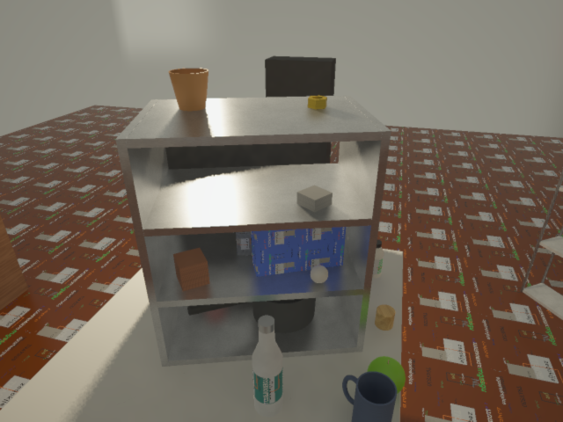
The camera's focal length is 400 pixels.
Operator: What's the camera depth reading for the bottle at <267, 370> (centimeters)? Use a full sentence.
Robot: The bottle at <267, 370> is at a depth of 74.5 centimetres.
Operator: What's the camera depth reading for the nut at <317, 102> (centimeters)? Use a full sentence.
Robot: The nut at <317, 102> is at a depth of 84.2 centimetres.
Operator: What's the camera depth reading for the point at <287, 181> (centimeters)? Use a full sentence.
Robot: The point at <287, 181> is at a depth of 94.8 centimetres.
